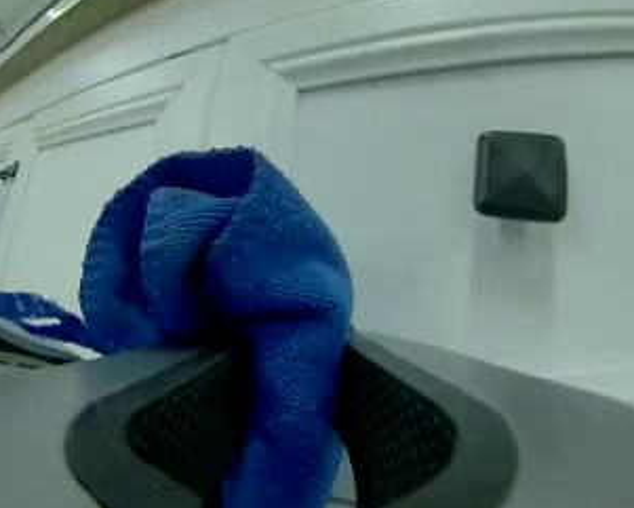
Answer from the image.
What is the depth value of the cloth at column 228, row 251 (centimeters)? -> approx. 8.2 centimeters
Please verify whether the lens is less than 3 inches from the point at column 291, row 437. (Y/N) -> N
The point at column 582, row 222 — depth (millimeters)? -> approx. 98 millimeters
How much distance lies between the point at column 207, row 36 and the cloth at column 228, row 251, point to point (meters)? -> approx. 0.172 meters
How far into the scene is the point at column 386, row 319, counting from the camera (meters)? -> approx. 0.118 meters
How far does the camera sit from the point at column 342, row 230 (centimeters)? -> approx. 12.7 centimeters
